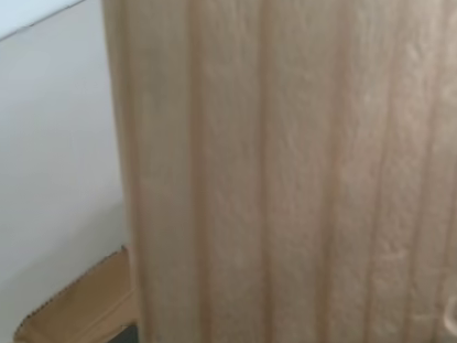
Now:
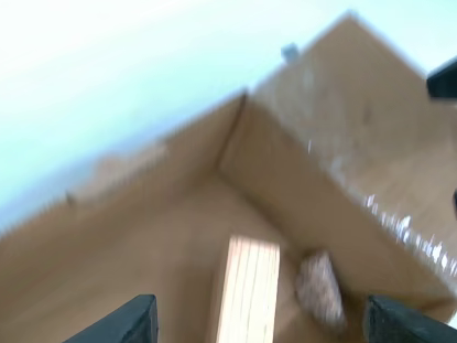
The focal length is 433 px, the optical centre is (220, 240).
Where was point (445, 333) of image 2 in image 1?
on the gripper
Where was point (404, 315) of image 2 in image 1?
on the gripper
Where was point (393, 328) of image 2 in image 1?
on the gripper
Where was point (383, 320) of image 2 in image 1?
on the gripper
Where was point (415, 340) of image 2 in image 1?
on the gripper
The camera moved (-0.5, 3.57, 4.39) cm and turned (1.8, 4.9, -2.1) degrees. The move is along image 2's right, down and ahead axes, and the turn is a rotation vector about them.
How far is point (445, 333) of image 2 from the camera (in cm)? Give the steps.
In image 1: it moves with the camera, so can't triangulate
Depth by eye ≈ 8.0 cm
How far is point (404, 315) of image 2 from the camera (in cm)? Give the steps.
In image 1: it moves with the camera, so can't triangulate
Depth by eye ≈ 8.9 cm
